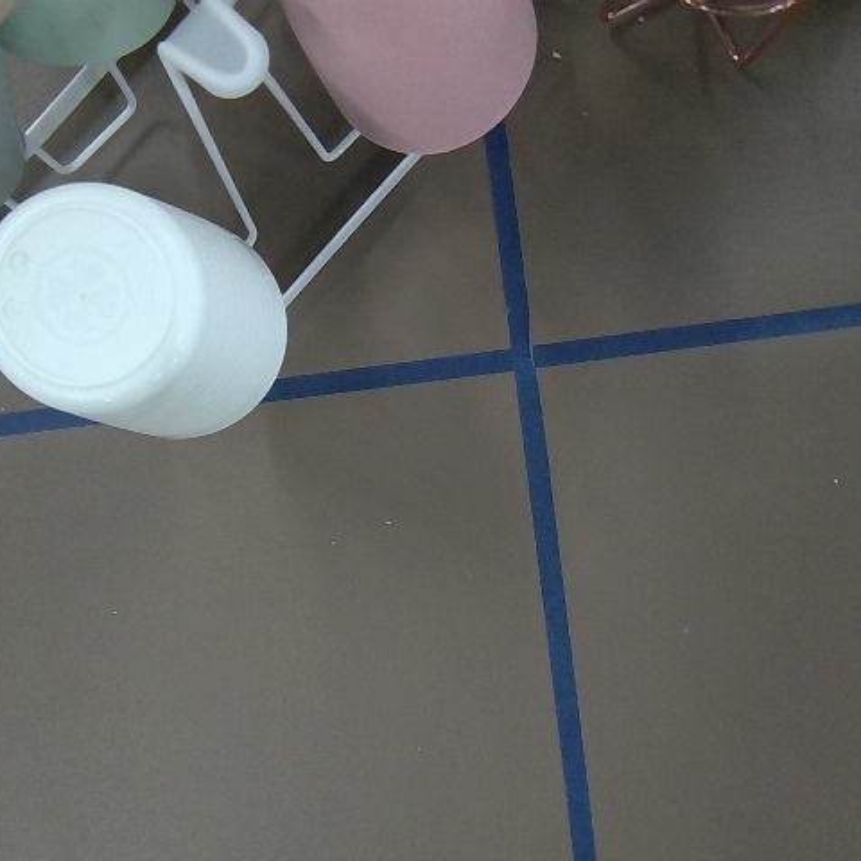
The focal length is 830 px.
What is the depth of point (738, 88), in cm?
35.2
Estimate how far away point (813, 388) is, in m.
0.353
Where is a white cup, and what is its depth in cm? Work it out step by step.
Pixel: (128, 313)
Edges: (89, 419), (171, 206)
Span in the image = √((171 - 89)² + (419 - 206)²) = 228 px
True span ≈ 5.6 cm
Depth = focal length × true span / span in the image = 830 × 5.6 / 228 = 20.4 cm
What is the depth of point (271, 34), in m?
0.357
